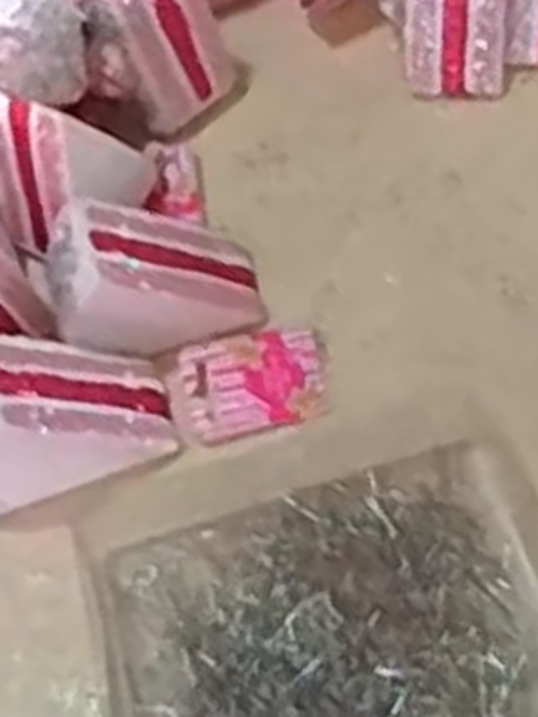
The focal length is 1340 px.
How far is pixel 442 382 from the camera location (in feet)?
1.930

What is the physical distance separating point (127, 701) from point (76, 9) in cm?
33.0

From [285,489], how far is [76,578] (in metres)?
0.094

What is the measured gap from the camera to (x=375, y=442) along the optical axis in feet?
1.892

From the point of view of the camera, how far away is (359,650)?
0.525m

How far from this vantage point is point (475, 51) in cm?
67.7

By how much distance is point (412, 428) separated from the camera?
1.895 feet

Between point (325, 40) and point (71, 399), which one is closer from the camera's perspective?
point (71, 399)

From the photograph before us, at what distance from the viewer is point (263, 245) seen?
65.1 centimetres

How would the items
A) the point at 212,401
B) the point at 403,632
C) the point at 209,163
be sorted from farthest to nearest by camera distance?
the point at 209,163
the point at 212,401
the point at 403,632

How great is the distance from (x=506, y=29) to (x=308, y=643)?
1.100 ft

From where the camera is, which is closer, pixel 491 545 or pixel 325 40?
pixel 491 545

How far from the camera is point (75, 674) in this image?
54.9 centimetres

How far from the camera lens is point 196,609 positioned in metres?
0.553

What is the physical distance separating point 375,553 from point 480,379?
0.310 feet

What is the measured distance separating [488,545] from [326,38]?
30.9 cm

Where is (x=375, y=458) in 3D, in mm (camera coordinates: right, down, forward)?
(46, 43, 573)

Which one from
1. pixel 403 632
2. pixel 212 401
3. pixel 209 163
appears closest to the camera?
pixel 403 632

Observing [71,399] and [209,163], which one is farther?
[209,163]

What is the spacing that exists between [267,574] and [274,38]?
31.5 cm

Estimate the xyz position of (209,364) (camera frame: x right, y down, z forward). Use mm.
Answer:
(-27, 3, 610)

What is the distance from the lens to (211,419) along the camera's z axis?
23.57 inches

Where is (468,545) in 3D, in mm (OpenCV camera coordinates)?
(81, 76, 544)
